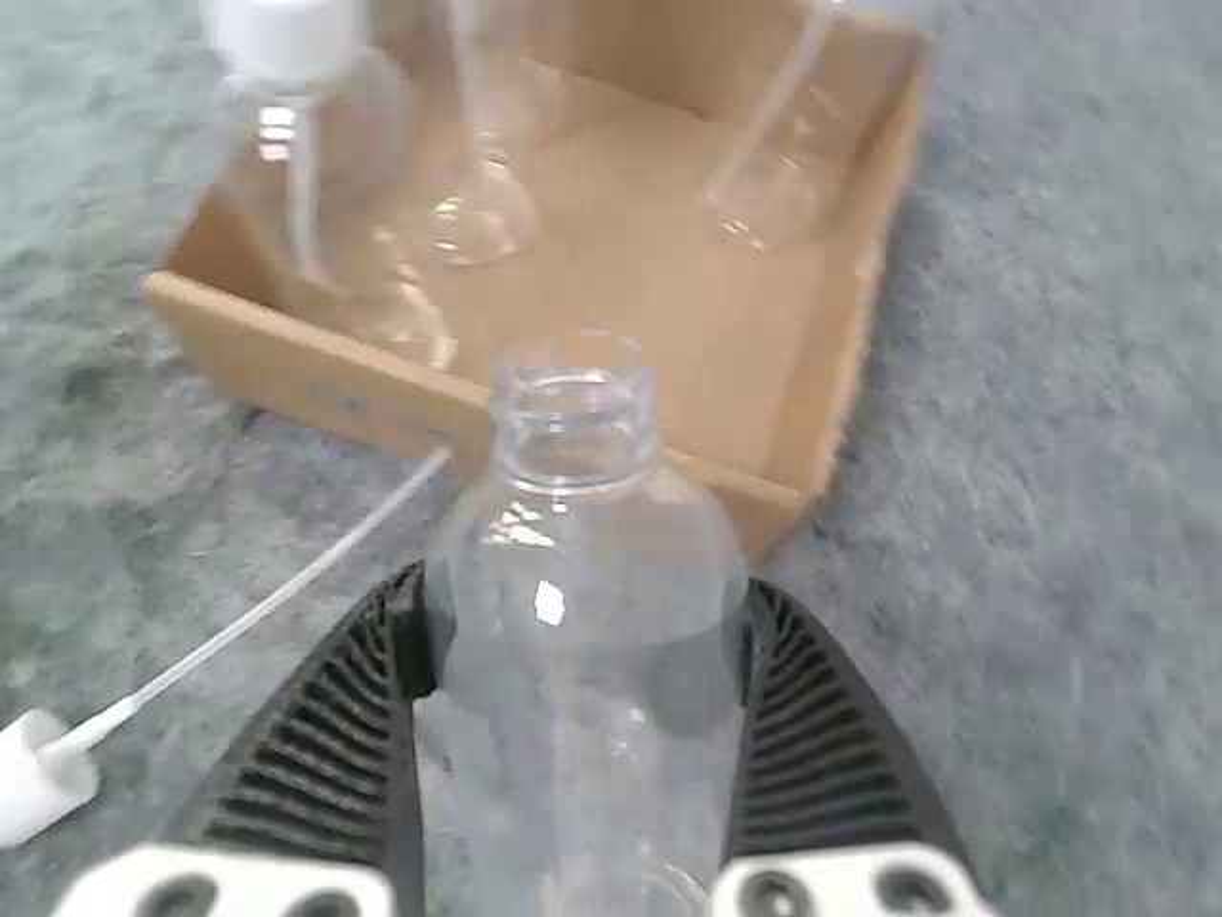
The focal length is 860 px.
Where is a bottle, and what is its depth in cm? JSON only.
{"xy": [587, 572], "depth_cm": 11.7}
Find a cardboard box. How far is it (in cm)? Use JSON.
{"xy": [753, 339], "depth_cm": 26.7}
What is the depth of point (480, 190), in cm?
27.7
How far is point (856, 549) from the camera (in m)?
0.242
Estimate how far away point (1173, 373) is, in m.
0.279
